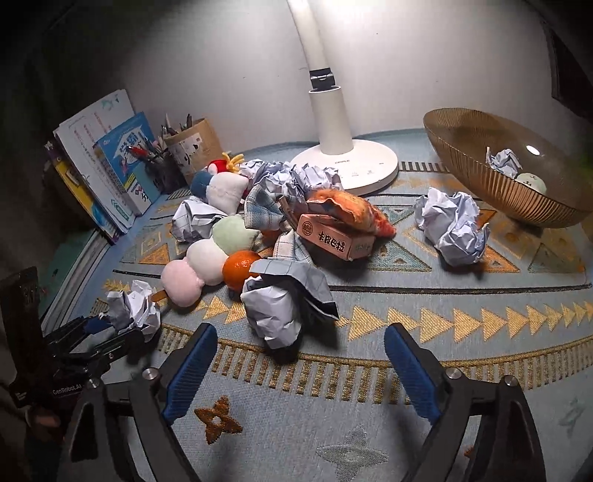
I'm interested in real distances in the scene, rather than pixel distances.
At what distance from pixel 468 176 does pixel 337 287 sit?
0.564ft

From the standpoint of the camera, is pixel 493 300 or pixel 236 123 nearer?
pixel 493 300

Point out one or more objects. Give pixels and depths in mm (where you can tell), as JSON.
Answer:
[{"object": "snack box", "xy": [334, 241], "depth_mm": 177}, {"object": "lamp", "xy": [334, 111], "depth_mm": 258}, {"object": "gold wire bowl", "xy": [482, 185]}, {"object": "paper ball", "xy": [504, 161]}]

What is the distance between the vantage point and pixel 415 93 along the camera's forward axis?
0.258m

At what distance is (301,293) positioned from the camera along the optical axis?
147mm

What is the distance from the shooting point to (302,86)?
29.9 cm

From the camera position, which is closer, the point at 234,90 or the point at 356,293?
the point at 356,293

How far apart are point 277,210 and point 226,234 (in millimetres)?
62

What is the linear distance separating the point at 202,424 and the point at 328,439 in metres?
0.097

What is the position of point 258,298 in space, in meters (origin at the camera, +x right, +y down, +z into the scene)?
(-0.026, 0.023, 0.143)

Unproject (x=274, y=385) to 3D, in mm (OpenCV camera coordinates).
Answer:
(-18, 88, 147)

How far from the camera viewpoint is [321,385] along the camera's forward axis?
0.140 metres

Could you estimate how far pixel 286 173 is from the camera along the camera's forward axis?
26.1cm

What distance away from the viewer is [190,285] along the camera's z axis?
203mm

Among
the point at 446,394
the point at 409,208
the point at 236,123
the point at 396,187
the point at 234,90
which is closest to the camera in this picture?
the point at 446,394

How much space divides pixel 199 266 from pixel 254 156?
30.2cm

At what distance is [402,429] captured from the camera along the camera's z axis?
0.105 meters

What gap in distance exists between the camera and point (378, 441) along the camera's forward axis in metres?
0.105
